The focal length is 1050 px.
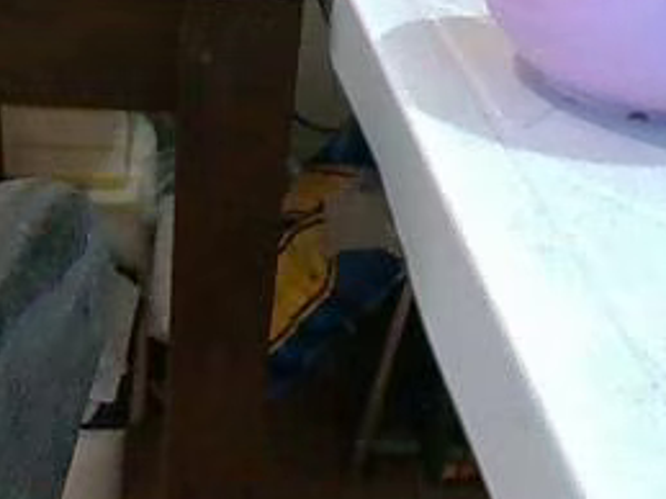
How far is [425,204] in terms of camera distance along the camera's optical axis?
12.68 inches

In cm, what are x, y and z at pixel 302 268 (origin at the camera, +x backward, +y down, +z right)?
(-92.4, 1.6, -2.8)

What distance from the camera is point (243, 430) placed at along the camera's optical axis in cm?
69.4

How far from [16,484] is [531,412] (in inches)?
6.60

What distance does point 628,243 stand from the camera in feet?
0.948

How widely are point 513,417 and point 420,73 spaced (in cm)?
18.6

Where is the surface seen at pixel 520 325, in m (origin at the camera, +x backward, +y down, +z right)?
(-0.248, 0.018, 0.045)

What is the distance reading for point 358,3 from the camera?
0.459m

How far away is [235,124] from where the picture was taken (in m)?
0.561

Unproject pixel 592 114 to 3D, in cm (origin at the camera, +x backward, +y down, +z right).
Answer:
(-37.1, -4.9, 9.4)

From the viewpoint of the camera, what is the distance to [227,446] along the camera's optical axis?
70.2 cm

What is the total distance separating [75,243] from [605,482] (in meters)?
0.142

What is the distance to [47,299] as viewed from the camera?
0.270 ft

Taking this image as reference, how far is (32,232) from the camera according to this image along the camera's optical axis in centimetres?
8.7

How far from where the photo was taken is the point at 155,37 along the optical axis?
52.6cm
